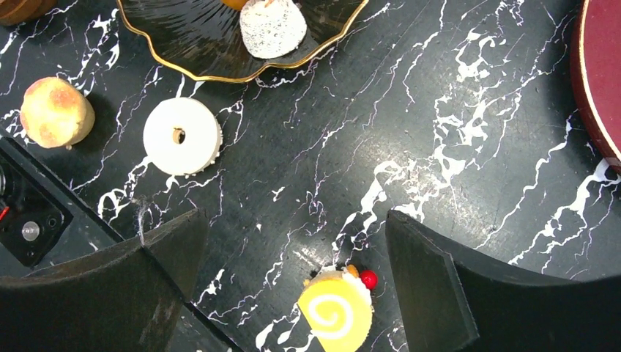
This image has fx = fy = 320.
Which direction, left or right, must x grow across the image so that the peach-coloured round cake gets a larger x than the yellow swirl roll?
left
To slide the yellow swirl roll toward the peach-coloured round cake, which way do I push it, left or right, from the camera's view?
left
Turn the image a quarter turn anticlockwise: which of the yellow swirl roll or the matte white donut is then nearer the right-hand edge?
the yellow swirl roll
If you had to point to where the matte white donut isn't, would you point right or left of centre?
right
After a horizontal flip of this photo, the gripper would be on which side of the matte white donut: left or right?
left
